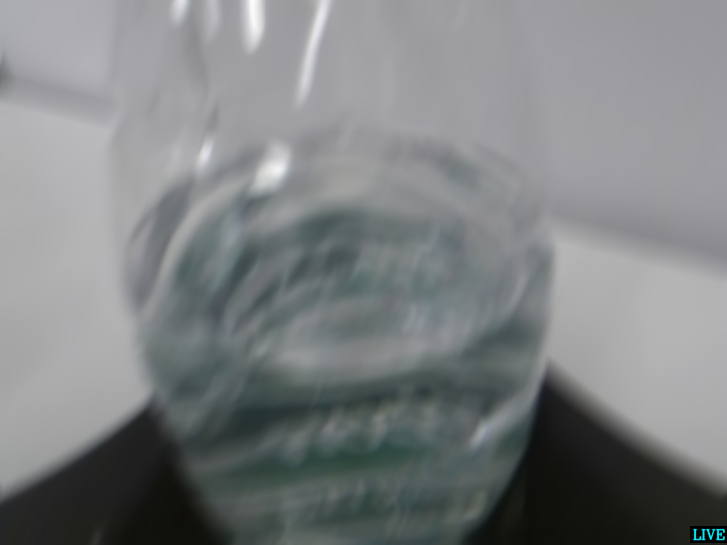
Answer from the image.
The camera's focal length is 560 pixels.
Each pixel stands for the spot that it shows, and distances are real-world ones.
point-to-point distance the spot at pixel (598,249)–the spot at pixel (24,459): 0.260 m
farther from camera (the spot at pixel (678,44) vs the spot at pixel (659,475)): the spot at pixel (678,44)
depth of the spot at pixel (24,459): 0.199 m
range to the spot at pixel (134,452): 0.077 m
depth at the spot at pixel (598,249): 0.278 m
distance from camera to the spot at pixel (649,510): 0.062 m
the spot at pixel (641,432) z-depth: 0.187 m
